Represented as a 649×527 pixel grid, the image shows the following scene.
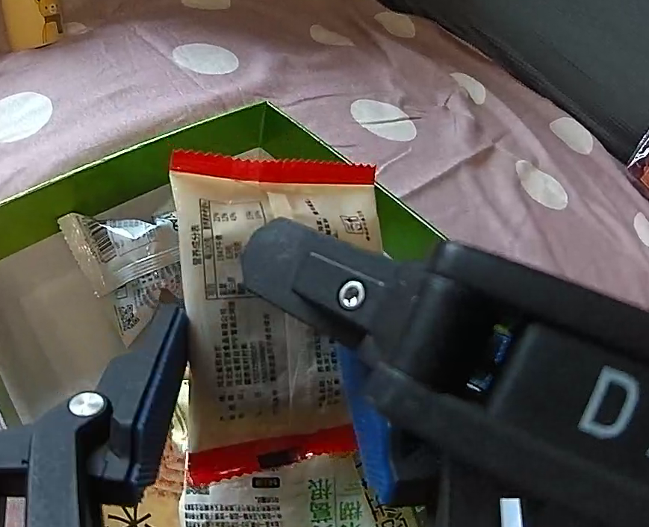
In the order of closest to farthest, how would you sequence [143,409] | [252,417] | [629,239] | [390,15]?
1. [143,409]
2. [252,417]
3. [629,239]
4. [390,15]

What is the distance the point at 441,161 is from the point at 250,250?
0.341 metres

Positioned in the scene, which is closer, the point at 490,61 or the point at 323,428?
the point at 323,428

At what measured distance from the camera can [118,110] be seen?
33.3cm

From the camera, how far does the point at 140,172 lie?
0.744ft

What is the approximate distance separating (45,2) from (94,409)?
0.489m

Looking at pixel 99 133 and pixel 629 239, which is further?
pixel 629 239

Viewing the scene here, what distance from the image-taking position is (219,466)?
11.5 cm

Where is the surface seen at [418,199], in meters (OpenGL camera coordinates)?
(0.075, 0.049, -0.357)

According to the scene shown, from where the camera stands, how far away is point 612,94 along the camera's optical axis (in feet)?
1.722

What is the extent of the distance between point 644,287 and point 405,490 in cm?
43.5

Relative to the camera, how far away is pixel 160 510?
0.143 metres

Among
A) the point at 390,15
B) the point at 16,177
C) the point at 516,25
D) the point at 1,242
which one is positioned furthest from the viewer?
the point at 390,15

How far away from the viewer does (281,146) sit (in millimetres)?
270

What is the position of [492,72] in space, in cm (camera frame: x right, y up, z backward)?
(25.4, 27.0, -59.8)

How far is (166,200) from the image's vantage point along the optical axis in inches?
9.63

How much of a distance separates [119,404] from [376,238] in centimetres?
8.4

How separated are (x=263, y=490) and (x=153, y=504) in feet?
0.167

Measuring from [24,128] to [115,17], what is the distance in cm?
23.5

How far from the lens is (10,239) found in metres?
0.187

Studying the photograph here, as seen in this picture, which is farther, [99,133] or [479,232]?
[479,232]

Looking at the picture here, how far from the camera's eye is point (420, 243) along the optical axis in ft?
0.744

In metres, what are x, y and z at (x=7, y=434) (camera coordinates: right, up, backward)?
(-0.057, -0.034, -0.066)
